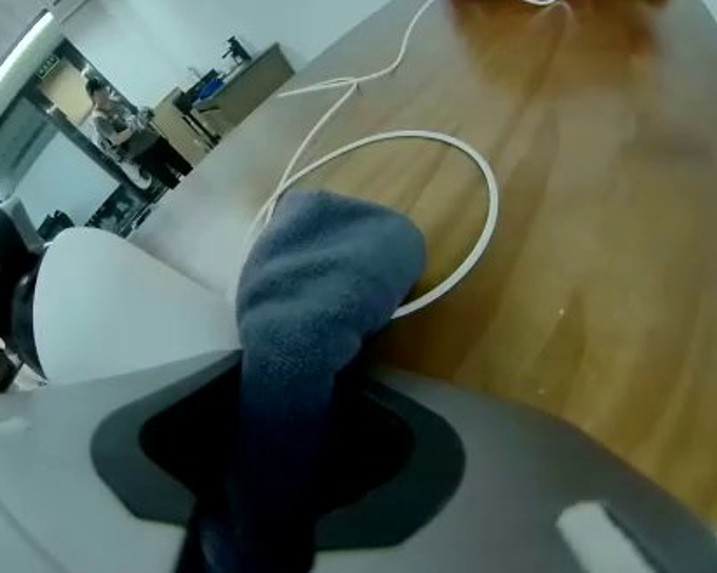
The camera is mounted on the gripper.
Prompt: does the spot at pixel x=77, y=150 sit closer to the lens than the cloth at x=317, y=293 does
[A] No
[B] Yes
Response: [A]

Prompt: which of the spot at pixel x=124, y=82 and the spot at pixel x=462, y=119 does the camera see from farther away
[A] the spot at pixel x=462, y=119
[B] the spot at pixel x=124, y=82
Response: [B]

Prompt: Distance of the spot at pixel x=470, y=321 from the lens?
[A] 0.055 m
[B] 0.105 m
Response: [B]

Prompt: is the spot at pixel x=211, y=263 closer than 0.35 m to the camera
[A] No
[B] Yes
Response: [B]

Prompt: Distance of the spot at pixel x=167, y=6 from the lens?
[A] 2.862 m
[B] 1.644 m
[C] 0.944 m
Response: [C]

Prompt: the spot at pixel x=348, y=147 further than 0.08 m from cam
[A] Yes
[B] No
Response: [A]

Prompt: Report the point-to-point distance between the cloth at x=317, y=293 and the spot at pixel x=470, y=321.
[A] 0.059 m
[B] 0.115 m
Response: [A]

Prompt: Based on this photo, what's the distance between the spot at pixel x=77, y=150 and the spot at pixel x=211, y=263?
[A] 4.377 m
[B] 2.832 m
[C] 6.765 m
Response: [A]

